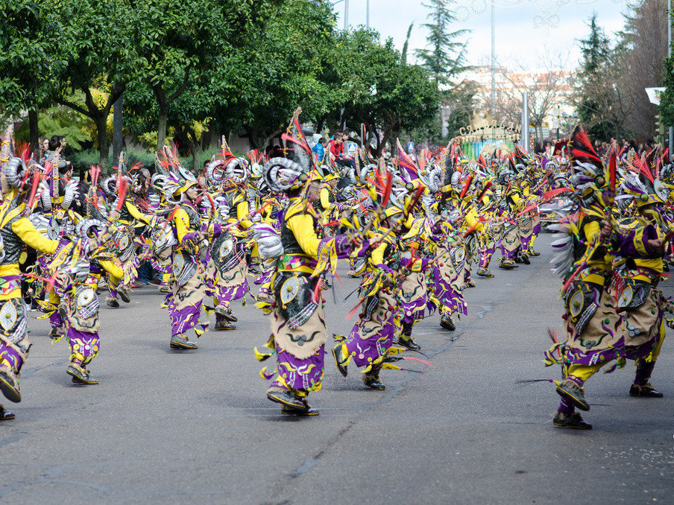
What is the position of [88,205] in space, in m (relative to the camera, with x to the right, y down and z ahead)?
(-3.12, -0.59, 11.02)

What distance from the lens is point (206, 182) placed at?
1144 cm

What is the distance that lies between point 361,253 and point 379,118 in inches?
1679

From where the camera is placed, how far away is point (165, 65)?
62.7ft

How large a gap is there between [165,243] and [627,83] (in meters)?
36.4

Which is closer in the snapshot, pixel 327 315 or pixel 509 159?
pixel 327 315

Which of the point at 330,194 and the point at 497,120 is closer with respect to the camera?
the point at 330,194

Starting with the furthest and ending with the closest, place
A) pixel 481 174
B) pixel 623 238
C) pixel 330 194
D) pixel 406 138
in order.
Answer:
pixel 406 138
pixel 481 174
pixel 330 194
pixel 623 238

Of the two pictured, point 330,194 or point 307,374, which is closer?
point 307,374

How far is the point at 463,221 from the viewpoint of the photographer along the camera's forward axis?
11.6 metres

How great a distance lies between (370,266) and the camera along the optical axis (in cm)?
748

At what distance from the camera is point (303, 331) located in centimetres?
656

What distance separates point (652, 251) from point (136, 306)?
9360mm

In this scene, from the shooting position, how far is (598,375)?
809 centimetres

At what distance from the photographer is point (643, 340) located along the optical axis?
641 centimetres

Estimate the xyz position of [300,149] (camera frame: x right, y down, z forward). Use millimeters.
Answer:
(-275, -784, 6700)

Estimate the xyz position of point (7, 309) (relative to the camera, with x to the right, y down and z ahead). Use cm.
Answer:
(-246, 43, 655)

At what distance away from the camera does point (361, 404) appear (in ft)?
23.0

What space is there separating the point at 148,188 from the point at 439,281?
6.02 metres

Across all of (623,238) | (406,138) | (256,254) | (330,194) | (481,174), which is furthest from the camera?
(406,138)

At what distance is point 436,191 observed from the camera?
10.3 m

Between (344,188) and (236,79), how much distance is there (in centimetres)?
1155

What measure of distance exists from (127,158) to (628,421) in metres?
20.3
